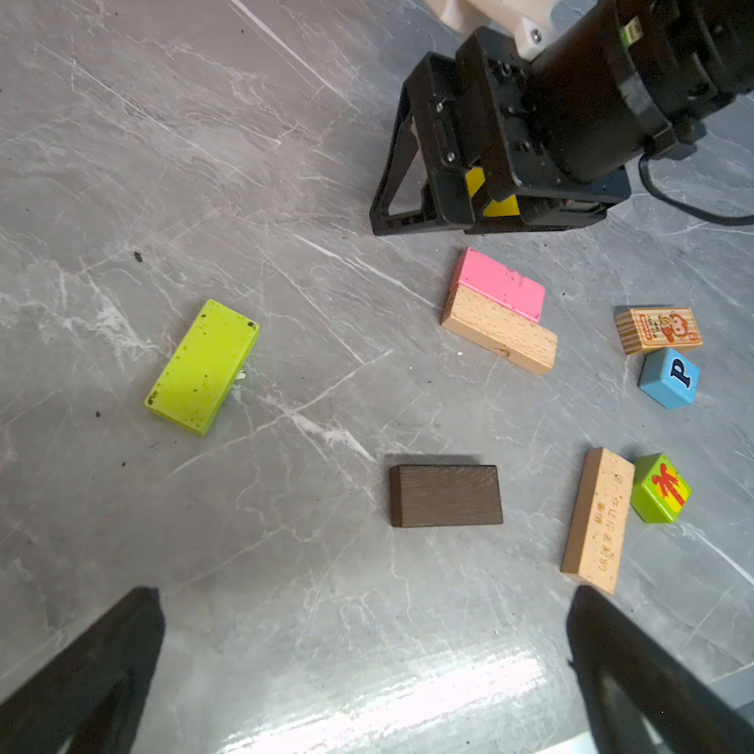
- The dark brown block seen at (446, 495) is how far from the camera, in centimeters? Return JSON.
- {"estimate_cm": 22.6}
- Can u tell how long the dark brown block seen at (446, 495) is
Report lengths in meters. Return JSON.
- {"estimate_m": 0.062}
